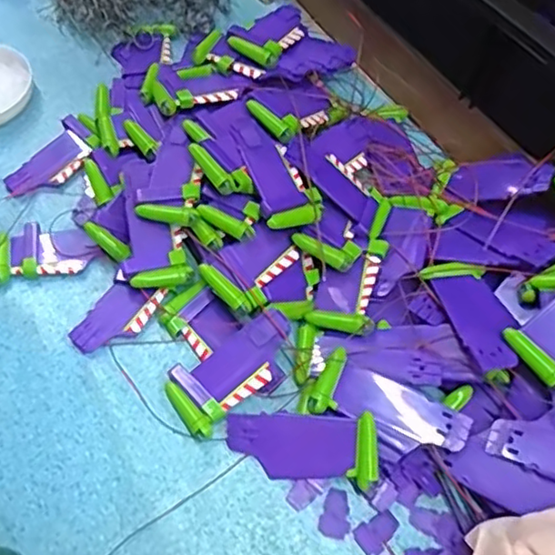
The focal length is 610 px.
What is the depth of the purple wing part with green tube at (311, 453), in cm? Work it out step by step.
Opposite edges: (229, 448), (378, 449)
Physical size ≈ 9.0 cm
Apparent size = √((378 − 229)² + (449 − 448)²) = 149 px
Depth = focal length × physical size / apparent size = 610 × 9.0 / 149 = 36.8 cm
